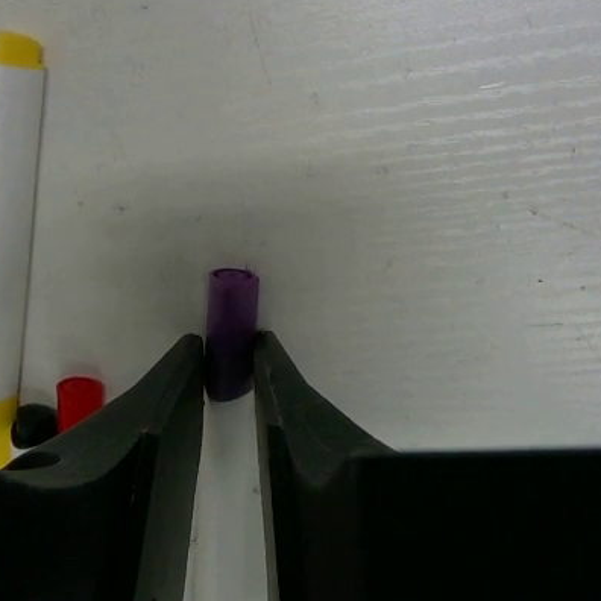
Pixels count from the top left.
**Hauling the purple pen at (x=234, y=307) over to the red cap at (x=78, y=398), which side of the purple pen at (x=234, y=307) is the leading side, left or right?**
left

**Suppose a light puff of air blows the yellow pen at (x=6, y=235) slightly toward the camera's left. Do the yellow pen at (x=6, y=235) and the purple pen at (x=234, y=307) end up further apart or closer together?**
further apart

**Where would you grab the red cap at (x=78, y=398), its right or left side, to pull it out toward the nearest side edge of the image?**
left

